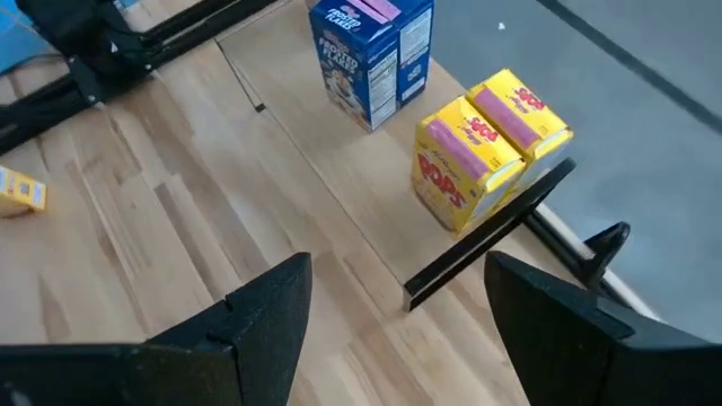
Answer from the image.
[request] So how far away from us is pixel <489, 103> in this picture? Tell me briefly.
[reply] It's roughly 27.0cm from the lens.
[request] Is the camera more than 52cm away from pixel <385, 96>? (Y/N)
[reply] N
[request] Checking: how far is pixel <649, 279> from my camera right now? Tell me briefly.
[reply] 127.8cm or so.
[request] How long would a straight line from pixel <489, 103> to pixel <627, 93> be? Tell me briefly.
[reply] Approximately 170.9cm.
[request] What's the distance between pixel <336, 42> and pixel <37, 162>? Tell me briefly.
[reply] I'd say 60.1cm.
[request] please estimate depth for pixel <635, 208>
Tell me briefly.
[reply] Roughly 137.9cm from the viewpoint.
[request] Give me the range from the camera to pixel <37, 162>. Tell me briefly.
[reply] I'd estimate 60.4cm.
